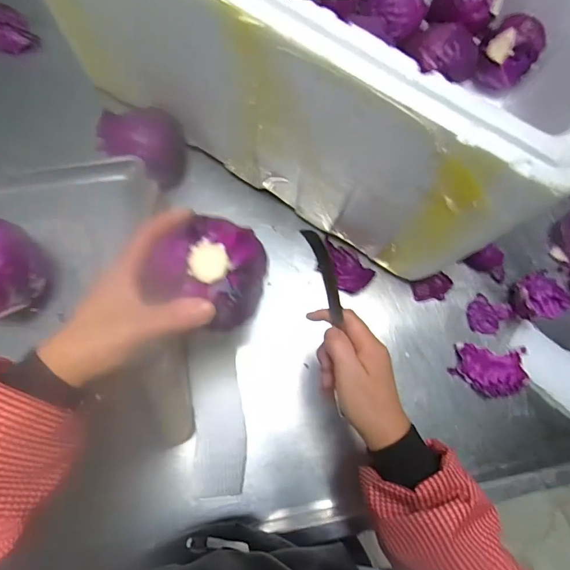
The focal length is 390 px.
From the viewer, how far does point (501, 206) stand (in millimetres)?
312

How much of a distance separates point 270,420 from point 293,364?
0.258ft

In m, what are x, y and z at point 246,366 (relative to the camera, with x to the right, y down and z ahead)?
(-0.052, 0.108, 0.511)

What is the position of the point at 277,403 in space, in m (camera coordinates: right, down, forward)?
(-0.010, 0.157, 0.509)

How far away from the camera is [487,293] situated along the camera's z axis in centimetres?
54.1

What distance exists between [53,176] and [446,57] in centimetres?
50.3

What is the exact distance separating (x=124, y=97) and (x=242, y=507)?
56.4 cm

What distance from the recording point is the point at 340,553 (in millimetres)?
281

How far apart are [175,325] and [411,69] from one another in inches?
9.44

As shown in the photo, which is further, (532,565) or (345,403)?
(532,565)

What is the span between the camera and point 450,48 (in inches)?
19.52

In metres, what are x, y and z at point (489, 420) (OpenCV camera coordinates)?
(0.260, 0.173, 0.500)

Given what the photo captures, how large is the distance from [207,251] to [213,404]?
28.4 cm

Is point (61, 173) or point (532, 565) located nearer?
point (61, 173)

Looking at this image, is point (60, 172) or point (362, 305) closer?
point (60, 172)

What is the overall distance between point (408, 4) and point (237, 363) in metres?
0.514

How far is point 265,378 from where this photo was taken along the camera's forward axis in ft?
1.689

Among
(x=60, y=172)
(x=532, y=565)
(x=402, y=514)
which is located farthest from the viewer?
(x=532, y=565)

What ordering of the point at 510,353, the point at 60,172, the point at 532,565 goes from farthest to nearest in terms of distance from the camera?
the point at 532,565 → the point at 510,353 → the point at 60,172

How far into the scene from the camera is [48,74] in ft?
2.063

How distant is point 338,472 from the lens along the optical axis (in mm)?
497

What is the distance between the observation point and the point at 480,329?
0.529 metres

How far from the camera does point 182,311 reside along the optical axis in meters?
0.271
